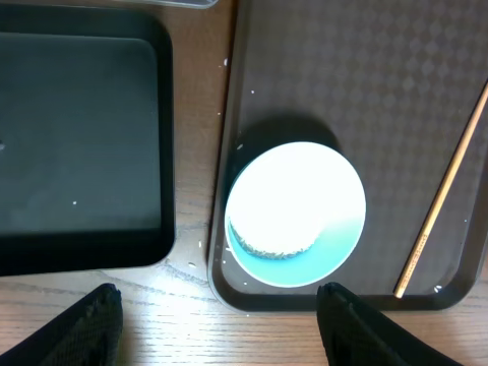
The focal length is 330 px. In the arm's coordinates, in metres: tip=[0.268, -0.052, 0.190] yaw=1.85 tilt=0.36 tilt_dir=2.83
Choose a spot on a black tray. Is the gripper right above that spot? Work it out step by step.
Black tray: at (373, 69)
Going straight down, the gripper lands at: (170, 191)
Offset right in the image ≈ 0.188 m
Offset up in the image ≈ 0.106 m
Image right, in the arm's axes = (cos(yaw), sin(yaw)) = (cos(1.85), sin(1.85)) = (-0.276, 0.961)
Image up, in the arm's axes = (-sin(yaw), cos(yaw)) = (-0.961, -0.276)
Move = offset right × image right + offset up × image up = 0.188 × (-0.276, 0.961) + 0.106 × (-0.961, -0.276) = (-0.154, 0.151) m
Target = tip + move = (0.268, -0.052) + (-0.154, 0.151) = (0.114, 0.099) m
Distance to move = √((-0.154)² + 0.151²) = 0.216 m
Lined up (within 0.02 m)? 0.216 ≥ 0.02, so no
